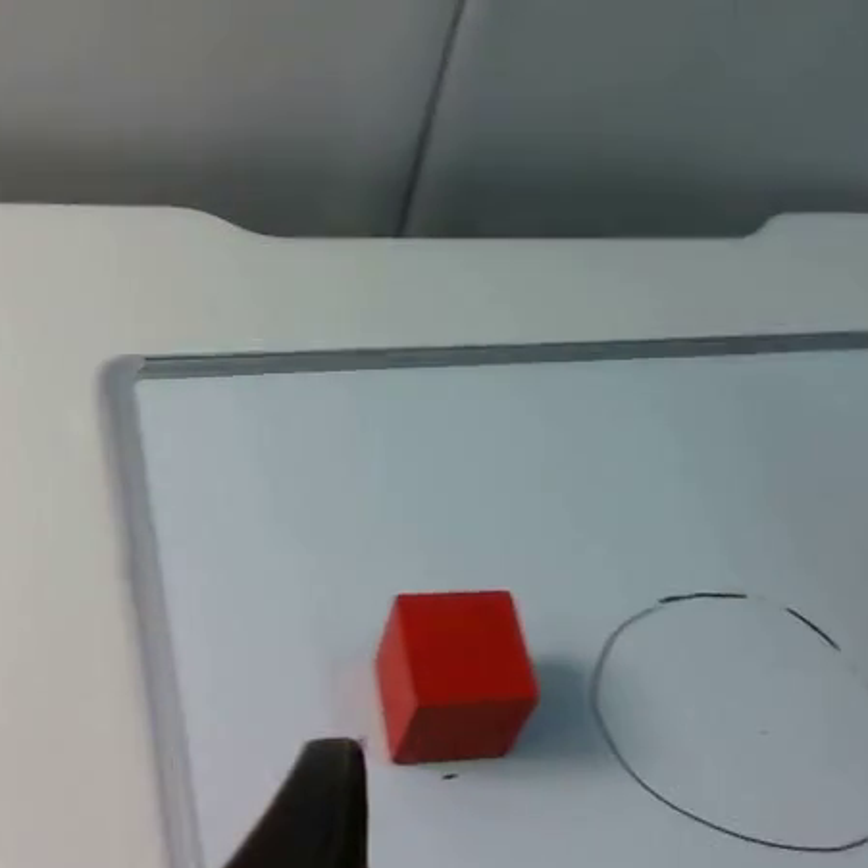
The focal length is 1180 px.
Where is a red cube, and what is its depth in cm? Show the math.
Position in the image: (457, 674)
Edge pixels: (451, 594), (463, 759)
Size in pixels = √((463 − 451)² + (759 − 594)²) = 165 px
Physical size ≈ 6.6 cm
Distance = focal length × physical size / size in pixels = 1180 × 6.6 / 165 = 47.2 cm
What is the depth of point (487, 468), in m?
0.59
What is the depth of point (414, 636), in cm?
44.4
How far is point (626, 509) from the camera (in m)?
0.59
